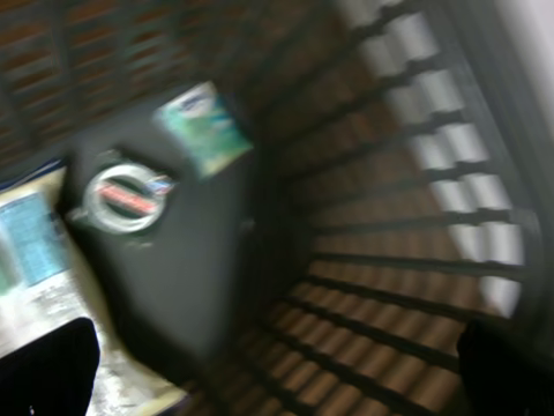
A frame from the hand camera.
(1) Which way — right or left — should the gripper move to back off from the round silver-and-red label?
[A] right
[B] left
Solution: [A] right
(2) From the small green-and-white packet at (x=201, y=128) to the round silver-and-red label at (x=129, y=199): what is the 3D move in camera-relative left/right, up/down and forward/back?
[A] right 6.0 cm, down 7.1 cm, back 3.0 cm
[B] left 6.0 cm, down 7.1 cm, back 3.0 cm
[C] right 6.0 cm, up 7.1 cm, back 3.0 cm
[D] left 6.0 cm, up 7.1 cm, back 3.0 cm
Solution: [B] left 6.0 cm, down 7.1 cm, back 3.0 cm
